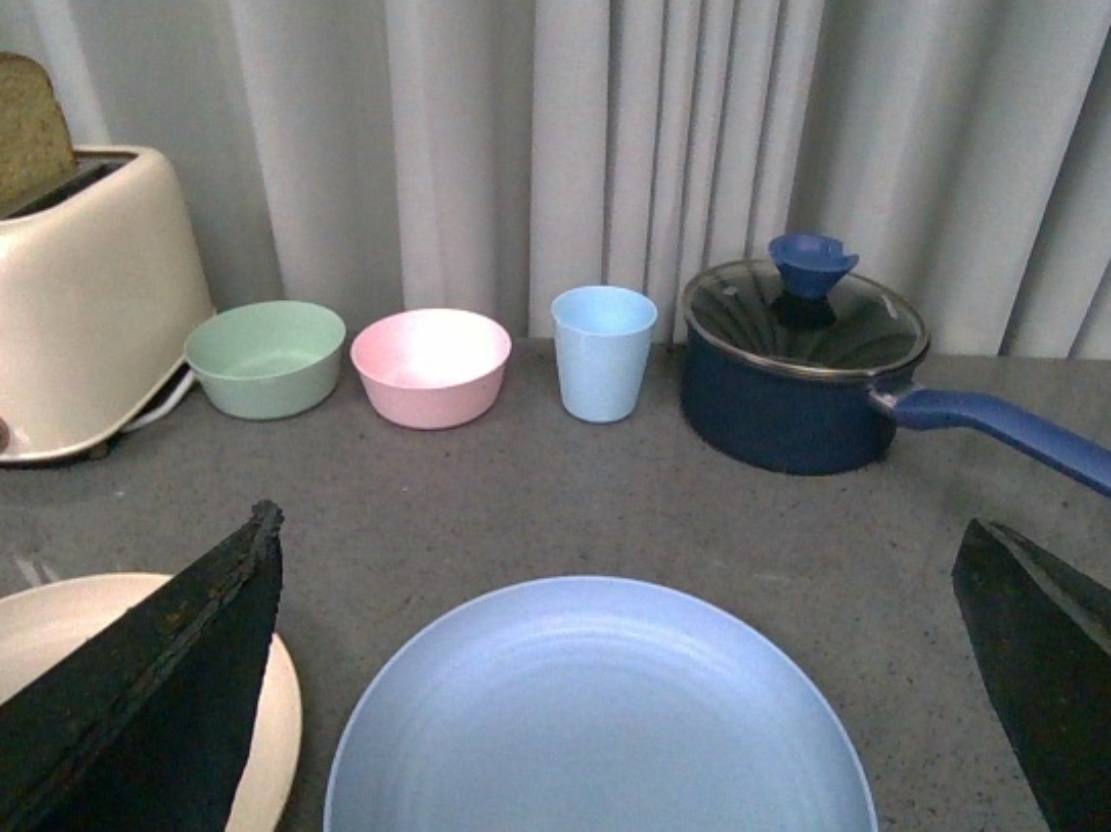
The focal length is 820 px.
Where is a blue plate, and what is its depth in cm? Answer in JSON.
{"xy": [594, 728], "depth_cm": 38.0}
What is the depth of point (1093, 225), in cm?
62.0
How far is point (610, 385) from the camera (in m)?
0.579
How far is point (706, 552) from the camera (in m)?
0.488
